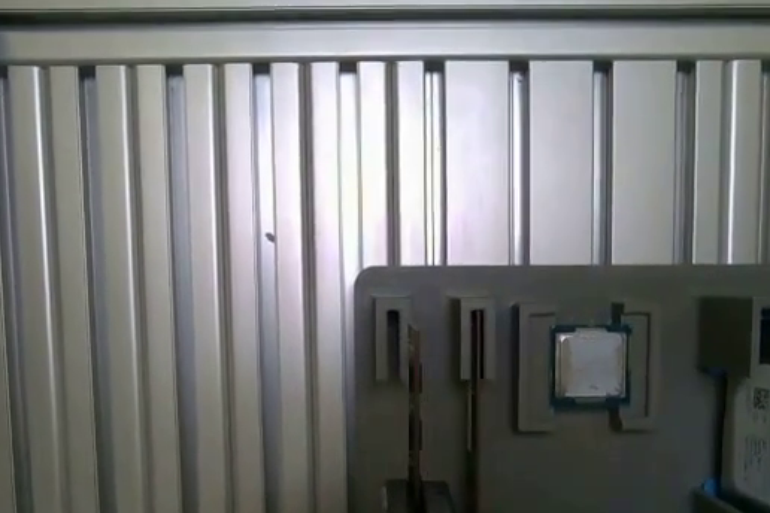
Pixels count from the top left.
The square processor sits ten inches from the camera.
